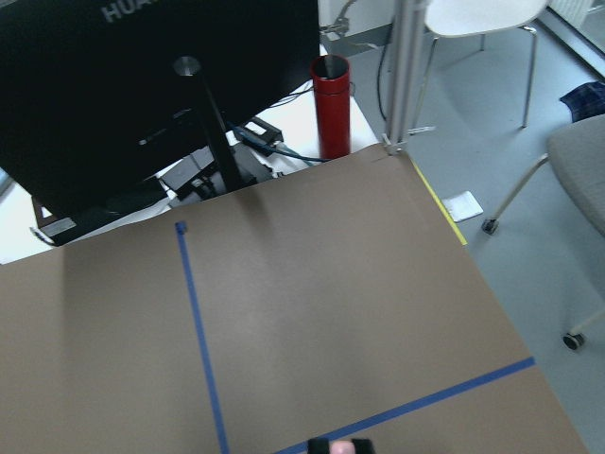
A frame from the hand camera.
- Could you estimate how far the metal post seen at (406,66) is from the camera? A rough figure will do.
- Roughly 24 inches from the viewpoint.
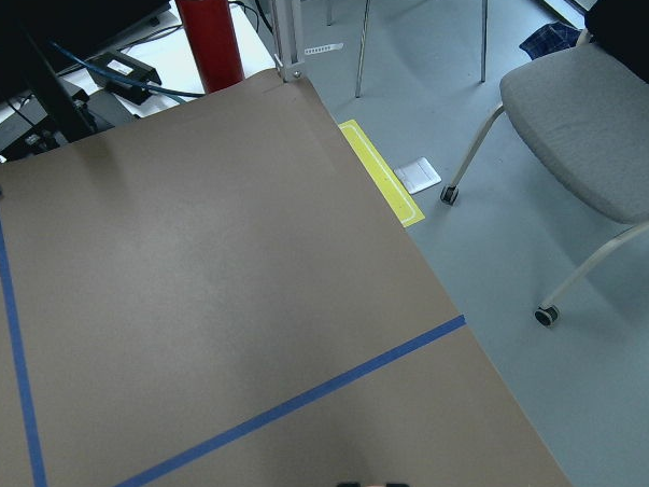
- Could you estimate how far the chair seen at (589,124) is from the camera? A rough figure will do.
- Roughly 44 inches from the viewpoint.
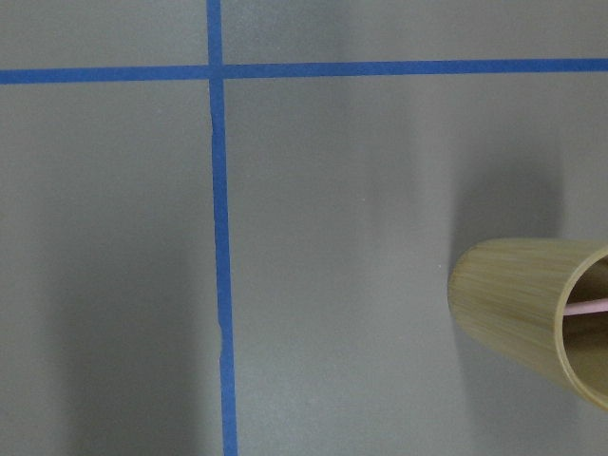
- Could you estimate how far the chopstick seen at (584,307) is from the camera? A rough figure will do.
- Roughly 10 inches from the viewpoint.
